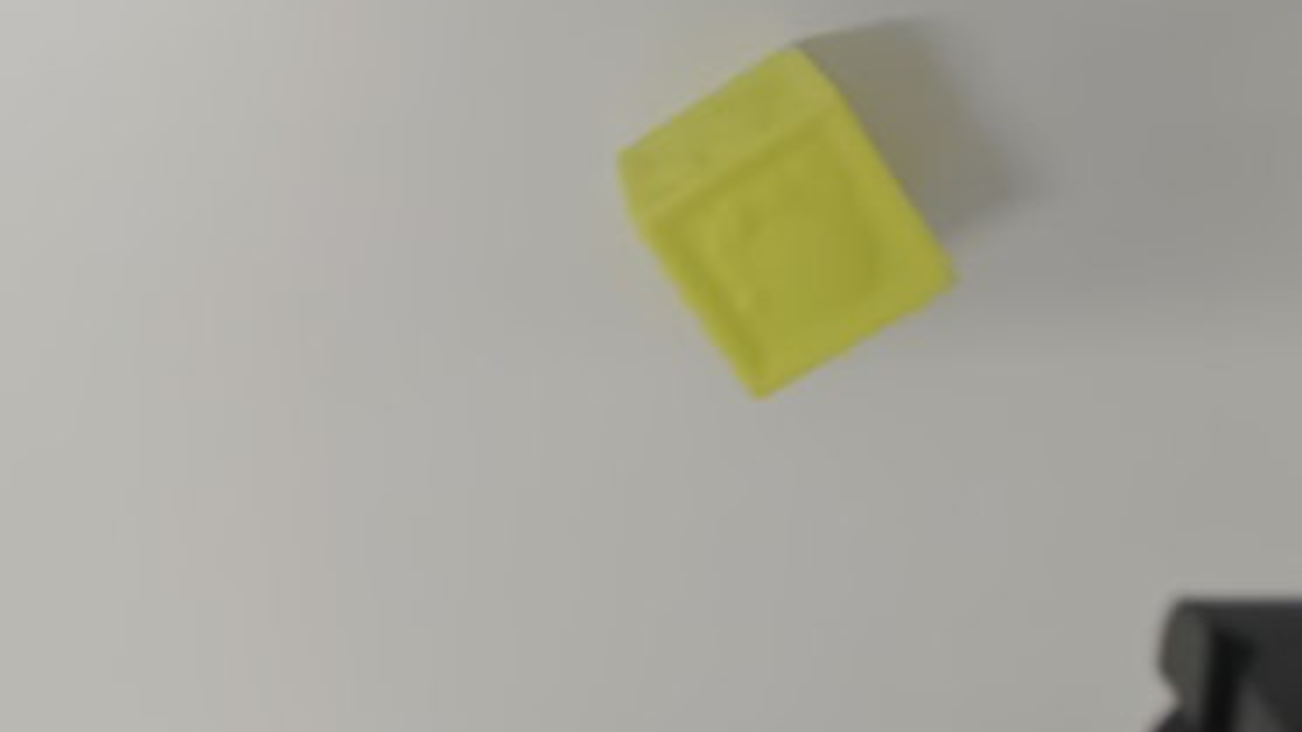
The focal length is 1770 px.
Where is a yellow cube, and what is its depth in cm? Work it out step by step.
Position in the image: (785, 236)
Edges: (701, 104), (857, 341)
Apparent span = √((857 − 701)² + (341 − 104)²) = 284 px
Physical span ≈ 6.8 cm
Depth = focal length × physical span / apparent span = 1770 × 6.8 / 284 = 42.4 cm
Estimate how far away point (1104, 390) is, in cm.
46.1
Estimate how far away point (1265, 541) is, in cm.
47.1
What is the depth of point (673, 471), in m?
0.469
